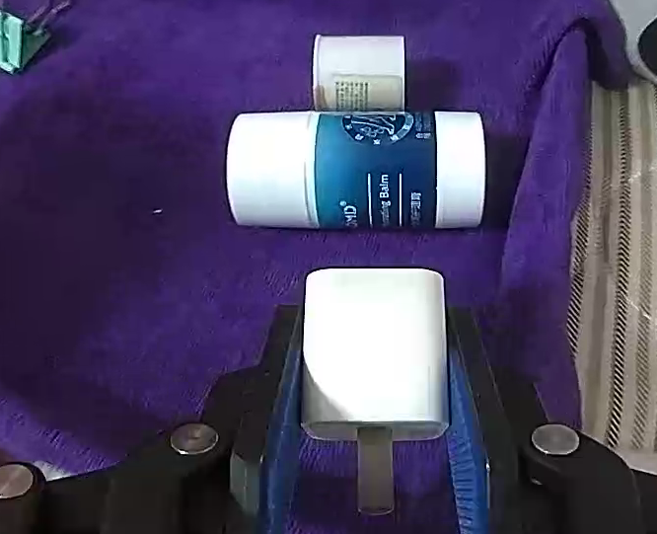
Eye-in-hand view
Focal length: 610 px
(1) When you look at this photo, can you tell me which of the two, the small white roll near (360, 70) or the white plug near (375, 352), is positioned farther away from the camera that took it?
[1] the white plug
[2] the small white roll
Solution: 2
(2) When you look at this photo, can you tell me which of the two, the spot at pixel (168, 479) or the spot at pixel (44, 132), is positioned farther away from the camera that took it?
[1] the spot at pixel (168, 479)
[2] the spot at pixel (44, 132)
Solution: 2
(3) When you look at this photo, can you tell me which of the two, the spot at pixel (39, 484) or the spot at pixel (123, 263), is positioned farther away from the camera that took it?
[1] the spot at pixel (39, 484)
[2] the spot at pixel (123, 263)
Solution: 2
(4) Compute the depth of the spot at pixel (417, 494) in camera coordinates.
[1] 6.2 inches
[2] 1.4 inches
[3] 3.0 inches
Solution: 1
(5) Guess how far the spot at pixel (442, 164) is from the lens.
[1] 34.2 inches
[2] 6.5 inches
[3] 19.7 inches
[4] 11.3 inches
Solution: 2
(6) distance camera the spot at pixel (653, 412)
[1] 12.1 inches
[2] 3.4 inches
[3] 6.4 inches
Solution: 3
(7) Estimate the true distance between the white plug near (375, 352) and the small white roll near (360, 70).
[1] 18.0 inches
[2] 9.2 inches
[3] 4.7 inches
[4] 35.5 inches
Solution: 3
